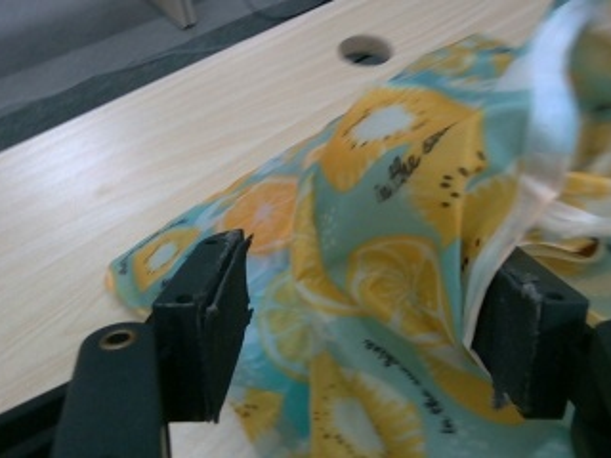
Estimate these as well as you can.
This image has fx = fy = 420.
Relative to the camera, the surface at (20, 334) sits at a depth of 9.2 in.
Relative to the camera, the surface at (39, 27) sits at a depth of 62.6 in.
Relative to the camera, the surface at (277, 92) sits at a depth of 13.6 in.
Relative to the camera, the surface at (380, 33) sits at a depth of 15.5 in.
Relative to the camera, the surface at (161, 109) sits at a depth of 13.2 in.
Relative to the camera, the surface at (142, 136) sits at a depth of 12.6 in.
